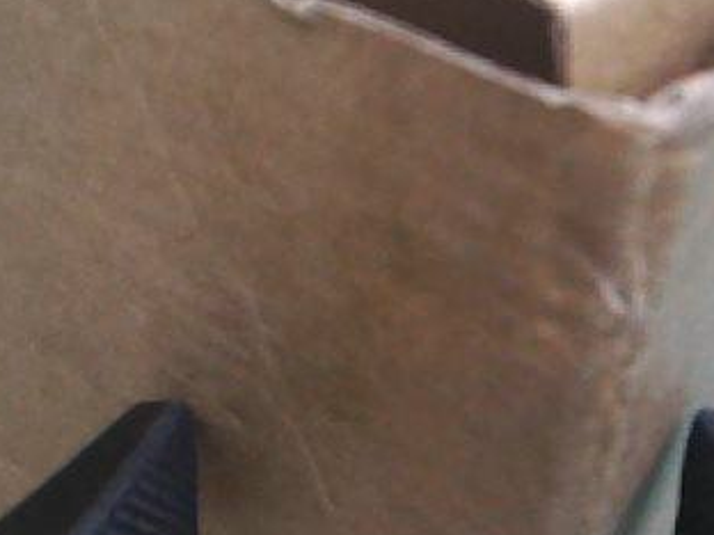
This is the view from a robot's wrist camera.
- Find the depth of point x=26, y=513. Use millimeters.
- From where the picture was taken, point x=26, y=513 is about 96 millimetres away.
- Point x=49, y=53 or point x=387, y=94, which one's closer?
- In the depth comparison of point x=387, y=94 and point x=49, y=53, the closer one is point x=387, y=94.
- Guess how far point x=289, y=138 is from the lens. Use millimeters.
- The distance between the lens and point x=289, y=138 is 92 millimetres.
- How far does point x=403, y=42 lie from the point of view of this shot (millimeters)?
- Point x=403, y=42 has a depth from the camera of 79 millimetres.
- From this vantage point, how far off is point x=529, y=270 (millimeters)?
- Measured from the camera, point x=529, y=270 is 84 millimetres away.
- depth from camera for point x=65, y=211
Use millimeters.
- Point x=65, y=211 lies at roughly 120 millimetres from the camera.
